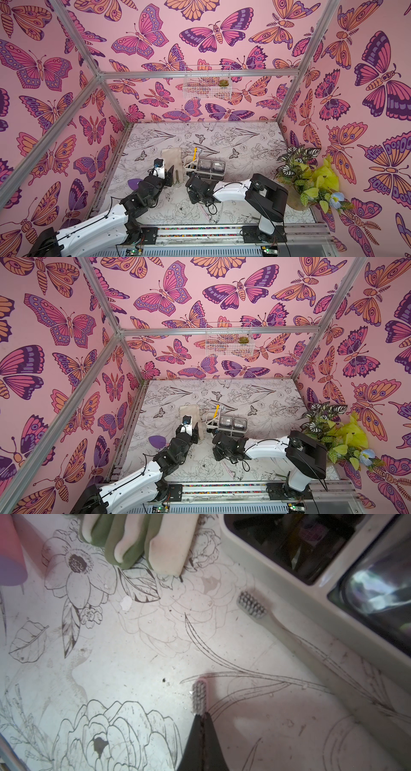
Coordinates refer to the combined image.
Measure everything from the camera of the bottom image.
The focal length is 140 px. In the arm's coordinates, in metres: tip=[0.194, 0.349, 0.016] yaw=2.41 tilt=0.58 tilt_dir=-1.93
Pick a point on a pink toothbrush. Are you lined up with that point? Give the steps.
Pink toothbrush: pixel (199, 696)
Spot straight below the gripper: (205, 717)
Offset right in the picture ≈ -0.003 m
Offset up in the picture ≈ 0.014 m
Picture right, in the arm's axes = (cos(yaw), sin(yaw)) = (cos(2.41), sin(2.41)) = (-0.744, 0.668)
Picture up, in the arm's axes = (-sin(yaw), cos(yaw)) = (-0.668, -0.744)
Move = offset right * picture right + offset up * picture up = -0.003 * (-0.744, 0.668) + 0.014 * (-0.668, -0.744) = (-0.007, -0.012) m
Target = tip + move = (0.194, 0.349) + (-0.007, -0.012) = (0.187, 0.337) m
Length of the move = sqrt((-0.007)^2 + (-0.012)^2) = 0.014 m
Lined up (within 0.02 m)? 0.014 < 0.02, so yes
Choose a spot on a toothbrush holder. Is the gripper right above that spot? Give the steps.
Toothbrush holder: pixel (322, 607)
Spot straight below the gripper: (205, 717)
Offset right in the picture ≈ 0.067 m
Offset up in the picture ≈ 0.067 m
Picture right, in the arm's axes = (cos(yaw), sin(yaw)) = (cos(2.41), sin(2.41)) = (-0.744, 0.668)
Picture up, in the arm's axes = (-sin(yaw), cos(yaw)) = (-0.668, -0.744)
Move = offset right * picture right + offset up * picture up = 0.067 * (-0.744, 0.668) + 0.067 * (-0.668, -0.744) = (-0.095, -0.005) m
Target = tip + move = (0.194, 0.349) + (-0.095, -0.005) = (0.099, 0.344) m
Length of the move = sqrt((-0.095)^2 + (-0.005)^2) = 0.095 m
Lined up (within 0.02 m)? 0.095 >= 0.02, so no
